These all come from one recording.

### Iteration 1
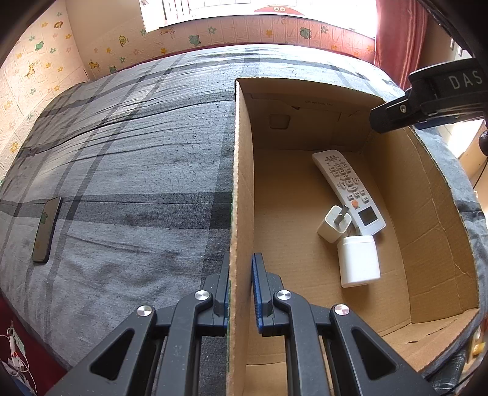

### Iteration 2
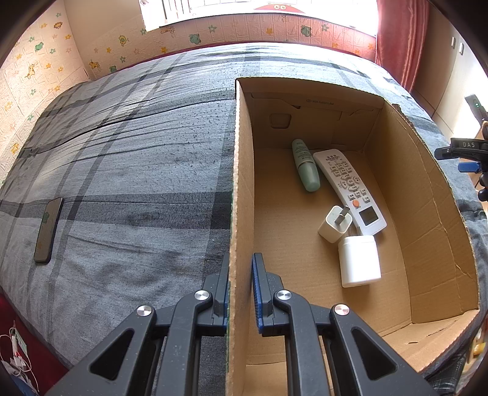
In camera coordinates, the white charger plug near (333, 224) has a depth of 175 mm.
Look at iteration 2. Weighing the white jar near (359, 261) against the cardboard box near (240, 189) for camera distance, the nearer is the cardboard box.
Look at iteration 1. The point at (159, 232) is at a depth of 218 mm.
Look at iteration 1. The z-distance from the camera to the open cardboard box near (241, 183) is 111 mm.
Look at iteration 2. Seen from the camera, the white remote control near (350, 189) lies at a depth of 205 mm.
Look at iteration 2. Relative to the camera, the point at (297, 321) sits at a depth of 62 mm.
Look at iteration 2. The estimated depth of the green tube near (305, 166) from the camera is 224 mm.
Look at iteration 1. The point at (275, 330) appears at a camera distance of 66 mm.
